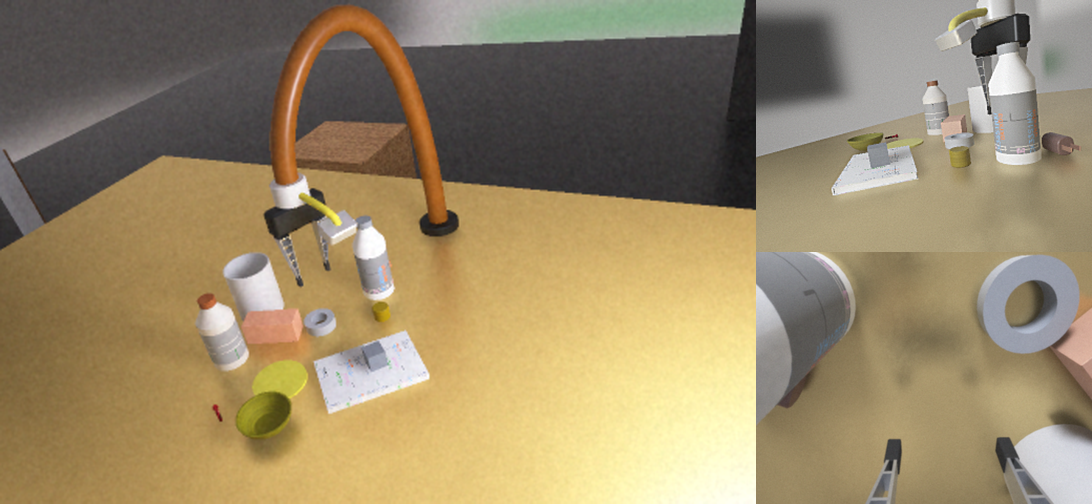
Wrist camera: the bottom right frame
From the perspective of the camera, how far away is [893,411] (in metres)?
0.213

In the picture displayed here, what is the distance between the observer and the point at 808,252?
152 mm

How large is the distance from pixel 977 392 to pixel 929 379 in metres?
0.039

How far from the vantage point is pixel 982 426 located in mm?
221

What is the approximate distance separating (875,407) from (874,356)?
0.141 ft

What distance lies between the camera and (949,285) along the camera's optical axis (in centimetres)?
17.6

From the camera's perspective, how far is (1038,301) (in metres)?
0.181

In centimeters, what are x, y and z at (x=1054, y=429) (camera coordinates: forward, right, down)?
(21.7, 10.7, 4.2)

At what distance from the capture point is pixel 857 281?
17.4 cm

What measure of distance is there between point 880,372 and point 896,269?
2.85 inches

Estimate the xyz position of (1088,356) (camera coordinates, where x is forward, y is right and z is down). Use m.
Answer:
(0.152, 0.094, -0.012)

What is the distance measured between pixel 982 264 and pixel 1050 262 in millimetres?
39

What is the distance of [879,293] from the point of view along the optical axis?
0.177m

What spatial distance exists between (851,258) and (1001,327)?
4.06 inches

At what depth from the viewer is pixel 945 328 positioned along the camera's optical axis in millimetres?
187

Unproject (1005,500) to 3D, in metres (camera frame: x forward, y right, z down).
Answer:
(0.255, 0.079, 0.118)

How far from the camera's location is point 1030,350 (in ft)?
0.572

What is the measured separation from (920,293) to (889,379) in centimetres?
6.6
